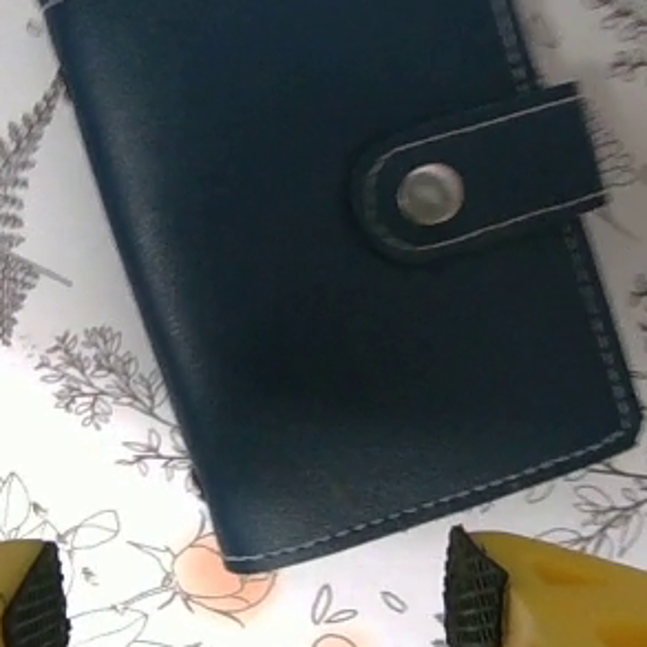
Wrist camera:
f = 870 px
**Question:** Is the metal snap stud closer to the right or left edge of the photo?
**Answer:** right

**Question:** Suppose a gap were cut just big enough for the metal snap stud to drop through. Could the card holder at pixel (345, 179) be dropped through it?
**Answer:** no

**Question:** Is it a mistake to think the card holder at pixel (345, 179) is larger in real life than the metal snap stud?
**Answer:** no

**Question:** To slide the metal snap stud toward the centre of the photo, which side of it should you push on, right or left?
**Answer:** right

